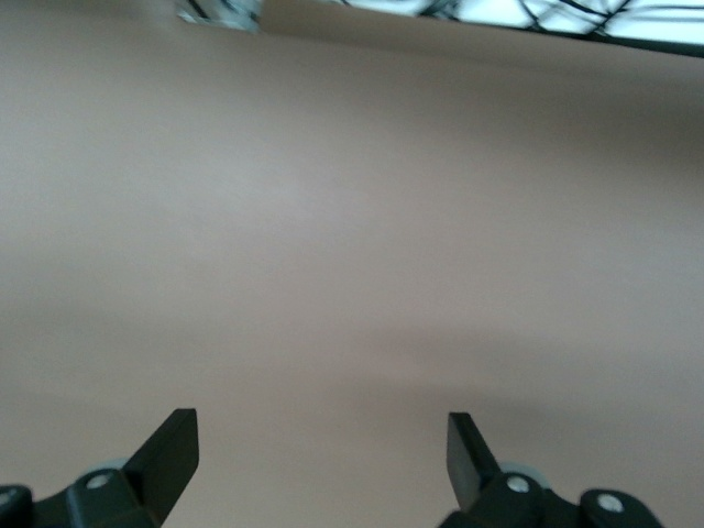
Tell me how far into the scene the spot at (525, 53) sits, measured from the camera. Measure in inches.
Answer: 17.4 inches
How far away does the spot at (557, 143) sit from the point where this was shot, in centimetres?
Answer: 44.2 centimetres
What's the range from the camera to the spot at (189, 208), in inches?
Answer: 18.8 inches
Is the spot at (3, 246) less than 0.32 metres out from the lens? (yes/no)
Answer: no
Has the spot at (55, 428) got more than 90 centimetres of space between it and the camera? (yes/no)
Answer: no
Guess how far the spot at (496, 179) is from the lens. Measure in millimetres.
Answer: 448 millimetres
